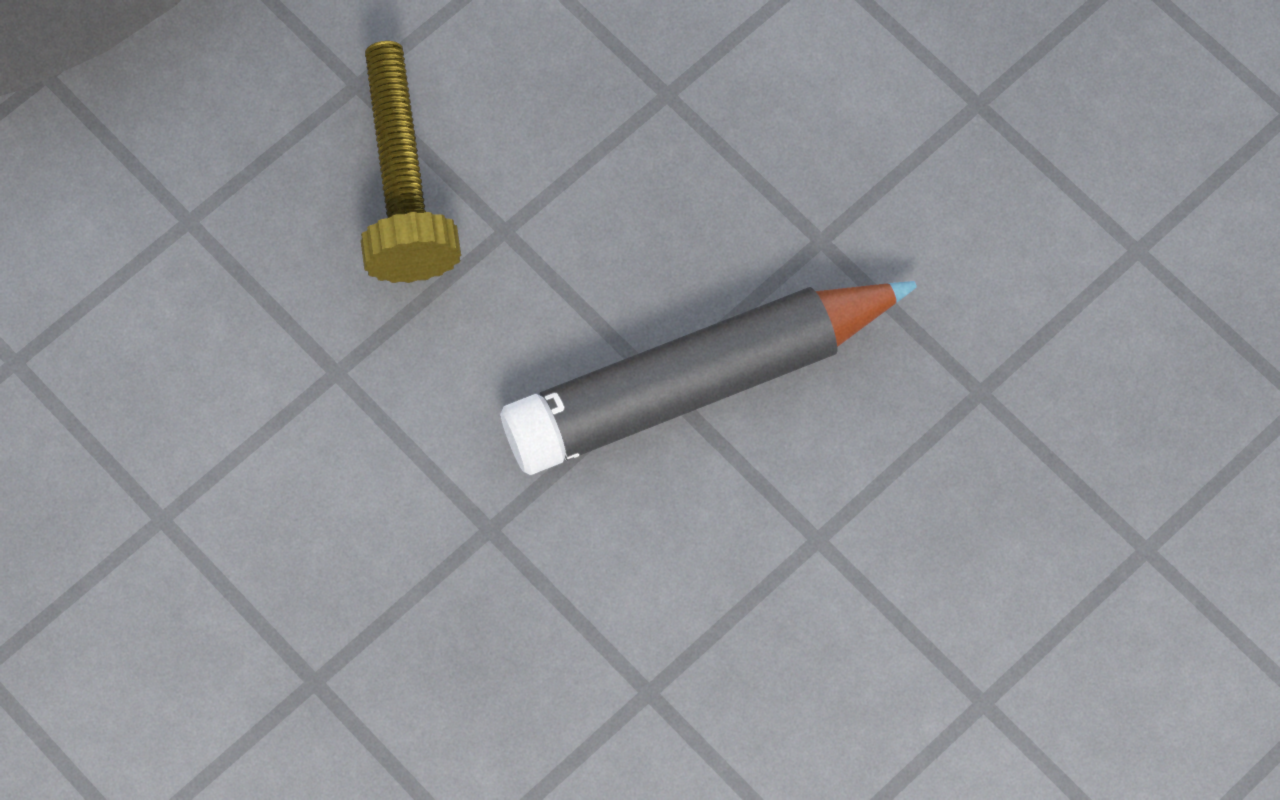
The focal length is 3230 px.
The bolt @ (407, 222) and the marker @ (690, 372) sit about 6.2 cm from each other.
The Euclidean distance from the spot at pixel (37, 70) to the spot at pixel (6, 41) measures 1.2 cm.
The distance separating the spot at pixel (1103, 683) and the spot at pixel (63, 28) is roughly 24.2 cm.
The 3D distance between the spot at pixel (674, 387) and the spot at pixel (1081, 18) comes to 12.2 cm.
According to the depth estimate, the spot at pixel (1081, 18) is 66.5 cm from the camera.
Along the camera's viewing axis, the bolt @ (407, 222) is 62.6 cm out.
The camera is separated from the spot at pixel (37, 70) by 63.8 cm.
